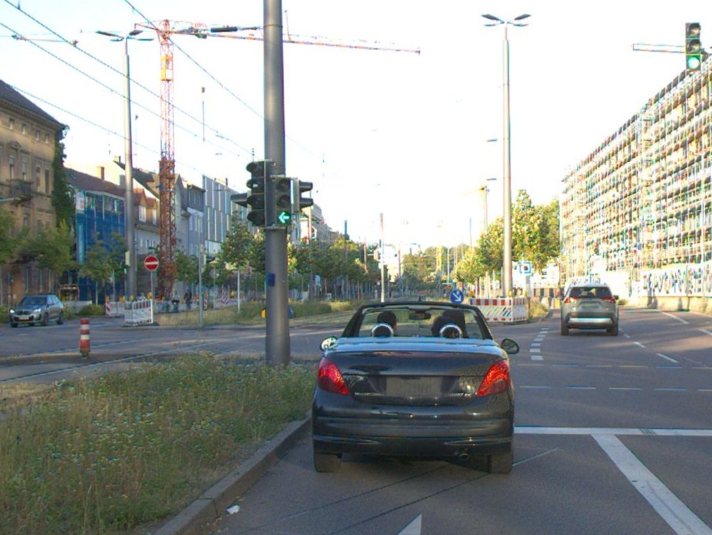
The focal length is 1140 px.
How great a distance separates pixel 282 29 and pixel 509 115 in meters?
28.9

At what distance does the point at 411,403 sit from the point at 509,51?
41040 mm

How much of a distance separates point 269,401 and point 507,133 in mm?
37301

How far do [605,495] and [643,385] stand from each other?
373 inches

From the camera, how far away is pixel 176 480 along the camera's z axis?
26.1 ft

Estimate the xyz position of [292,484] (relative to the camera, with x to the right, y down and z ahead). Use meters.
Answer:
(-0.48, 1.59, 8.83)

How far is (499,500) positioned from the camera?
8.13m

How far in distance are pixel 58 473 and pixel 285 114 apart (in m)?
13.4

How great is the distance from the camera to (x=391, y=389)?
900 centimetres

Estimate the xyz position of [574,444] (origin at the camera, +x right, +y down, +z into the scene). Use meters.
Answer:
(2.13, 1.65, 10.99)

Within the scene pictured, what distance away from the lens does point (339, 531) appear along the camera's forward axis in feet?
23.4

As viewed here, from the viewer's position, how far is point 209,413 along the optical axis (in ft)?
37.9

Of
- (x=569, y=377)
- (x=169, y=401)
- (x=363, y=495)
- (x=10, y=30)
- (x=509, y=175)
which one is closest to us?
(x=363, y=495)

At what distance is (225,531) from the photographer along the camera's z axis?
282 inches

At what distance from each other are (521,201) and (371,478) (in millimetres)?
44721

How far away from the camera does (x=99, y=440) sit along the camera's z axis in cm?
939

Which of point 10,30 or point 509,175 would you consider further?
point 509,175

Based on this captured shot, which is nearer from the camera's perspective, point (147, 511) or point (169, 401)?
point (147, 511)

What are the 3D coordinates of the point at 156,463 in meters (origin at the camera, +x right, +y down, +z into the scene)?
(-1.46, 1.38, 8.57)

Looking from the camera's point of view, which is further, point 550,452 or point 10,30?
point 10,30

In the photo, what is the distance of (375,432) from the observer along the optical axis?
8946 mm

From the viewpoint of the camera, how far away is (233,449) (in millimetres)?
9307

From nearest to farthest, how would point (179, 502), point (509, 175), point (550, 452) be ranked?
point (179, 502), point (550, 452), point (509, 175)
